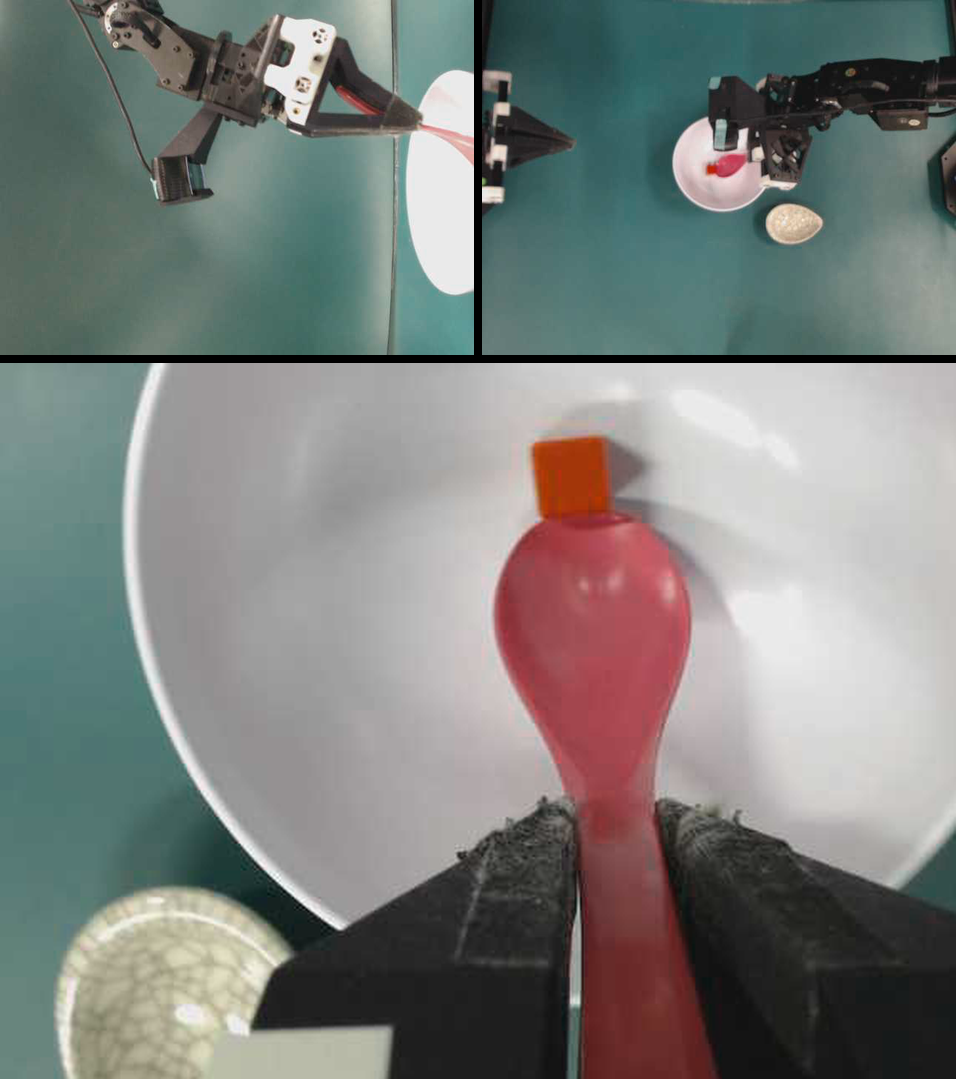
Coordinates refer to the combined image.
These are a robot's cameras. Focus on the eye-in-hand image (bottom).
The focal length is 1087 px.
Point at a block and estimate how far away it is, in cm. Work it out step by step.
Position in the image: (570, 476)
Opposite edges: (534, 481), (610, 476)
Span in the image = √((610 − 534)² + (481 − 476)²) = 76 px
Real span ≈ 1.4 cm
Depth = focal length × real span ÷ span in the image = 1087 × 1.4 ÷ 76 = 20.0 cm
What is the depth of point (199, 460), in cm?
18.8
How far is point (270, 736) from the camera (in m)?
0.20
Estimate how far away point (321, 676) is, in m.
0.21
